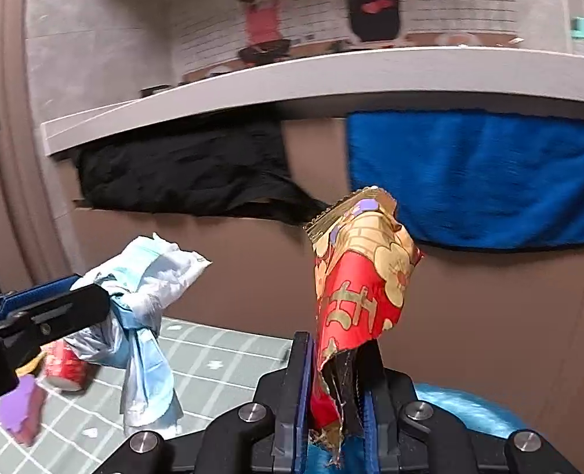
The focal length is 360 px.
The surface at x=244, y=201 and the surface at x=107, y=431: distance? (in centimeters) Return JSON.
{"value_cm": 39.3}
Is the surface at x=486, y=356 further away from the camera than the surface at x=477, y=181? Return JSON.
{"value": true}
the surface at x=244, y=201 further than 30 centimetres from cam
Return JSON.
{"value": true}
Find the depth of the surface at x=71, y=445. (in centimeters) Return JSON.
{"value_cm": 28.5}
